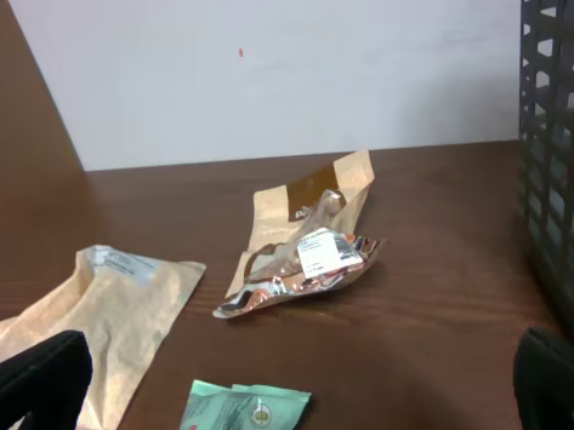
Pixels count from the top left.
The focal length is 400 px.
the spot at pixel <136, 402> z-depth	29.0 cm
the spot at pixel <81, 287> z-depth	34.0 cm
the spot at pixel <441, 330> z-depth	30.6 cm
the spot at pixel <354, 86> z-depth	57.3 cm
the spot at pixel <188, 265> z-depth	41.1 cm
the spot at pixel <57, 223> z-depth	57.0 cm
the spot at pixel <204, 394> camera distance	27.5 cm
measured distance the spot at pixel <81, 287> to the spot at pixel <136, 402>	11.4 cm
